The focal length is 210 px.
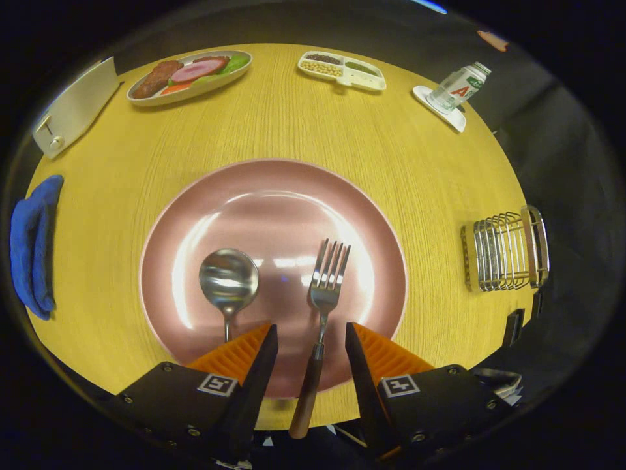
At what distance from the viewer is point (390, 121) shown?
26.4 centimetres

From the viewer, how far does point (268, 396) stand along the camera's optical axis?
0.11 meters

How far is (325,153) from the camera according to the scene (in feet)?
0.70

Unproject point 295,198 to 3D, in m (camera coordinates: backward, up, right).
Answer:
(-0.173, 0.034, -0.014)

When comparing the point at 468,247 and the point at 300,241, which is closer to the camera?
the point at 300,241

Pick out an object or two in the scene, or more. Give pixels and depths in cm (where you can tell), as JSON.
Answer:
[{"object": "round pink plate", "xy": [273, 196], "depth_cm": 16.9}, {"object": "wire cutlery holder", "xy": [505, 251]}, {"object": "wooden-handled steel fork", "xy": [322, 306], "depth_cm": 15.5}]

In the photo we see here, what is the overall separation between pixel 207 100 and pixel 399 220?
292 millimetres

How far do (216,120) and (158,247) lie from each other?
172mm

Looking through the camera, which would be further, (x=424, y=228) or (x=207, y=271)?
(x=424, y=228)

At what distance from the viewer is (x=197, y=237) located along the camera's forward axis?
0.480 feet

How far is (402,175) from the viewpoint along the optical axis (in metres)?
0.23

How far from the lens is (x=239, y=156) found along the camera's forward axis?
0.18 m

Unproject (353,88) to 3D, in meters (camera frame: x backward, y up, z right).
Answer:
(-0.272, 0.283, 0.066)

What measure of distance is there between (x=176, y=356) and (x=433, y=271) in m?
0.26

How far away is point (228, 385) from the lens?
2.28 inches

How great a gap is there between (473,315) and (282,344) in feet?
0.83

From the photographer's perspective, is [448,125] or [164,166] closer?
[164,166]

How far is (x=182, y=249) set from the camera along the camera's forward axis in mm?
140
